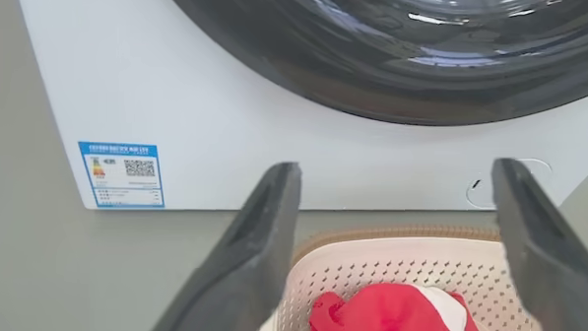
Behind the surface at (x=351, y=71), at a greater camera distance, sits the surface at (x=368, y=150), by 0.137 m.
Between the surface at (x=351, y=71) and the surface at (x=228, y=152), the distance is 0.182 m.
The distance from the camera to the surface at (x=136, y=192) is 0.564 m.
Comparing how far the surface at (x=228, y=152) and the surface at (x=309, y=58) are from the camera, the nearer is the surface at (x=309, y=58).
The surface at (x=416, y=208) has a depth from the camera of 0.620 m.
The range from the camera to the surface at (x=334, y=219) is 0.616 m.
